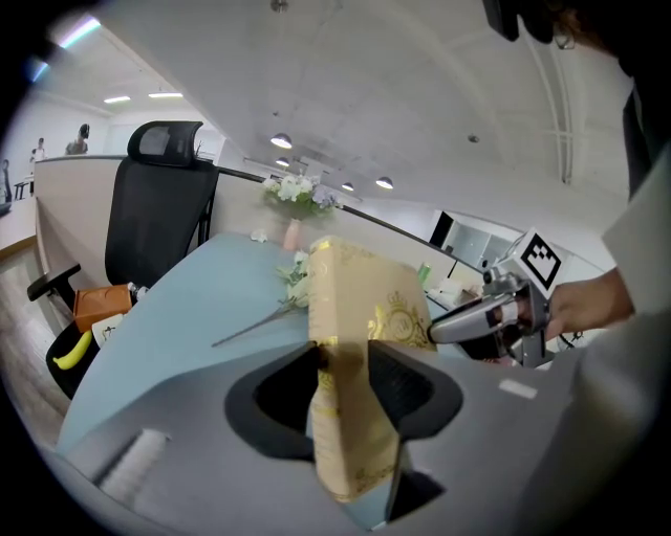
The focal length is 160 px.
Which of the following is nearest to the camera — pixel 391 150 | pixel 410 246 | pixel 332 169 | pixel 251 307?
pixel 251 307

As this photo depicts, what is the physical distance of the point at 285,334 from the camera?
0.815ft

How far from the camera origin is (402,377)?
7.1 centimetres

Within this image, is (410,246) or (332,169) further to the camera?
(332,169)

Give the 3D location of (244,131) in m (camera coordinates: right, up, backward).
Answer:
(-2.617, 3.773, -3.246)

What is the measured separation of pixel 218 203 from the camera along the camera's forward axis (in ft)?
1.742

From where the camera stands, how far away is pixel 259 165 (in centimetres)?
549.2

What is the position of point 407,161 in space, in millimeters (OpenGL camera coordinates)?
(2002, 2963, -3826)

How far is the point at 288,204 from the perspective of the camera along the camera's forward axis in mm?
628

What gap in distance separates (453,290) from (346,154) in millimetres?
5151

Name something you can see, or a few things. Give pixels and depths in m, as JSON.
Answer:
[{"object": "book", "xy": [362, 315], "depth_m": 0.126}]

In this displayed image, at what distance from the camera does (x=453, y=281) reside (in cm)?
107.3

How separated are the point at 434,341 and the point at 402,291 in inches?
3.03

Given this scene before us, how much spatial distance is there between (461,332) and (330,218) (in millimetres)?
681

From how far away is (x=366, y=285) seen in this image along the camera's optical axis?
137 mm

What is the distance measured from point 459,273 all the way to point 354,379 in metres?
1.781

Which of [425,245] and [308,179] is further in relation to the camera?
[425,245]

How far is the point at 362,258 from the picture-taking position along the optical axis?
5.72 inches
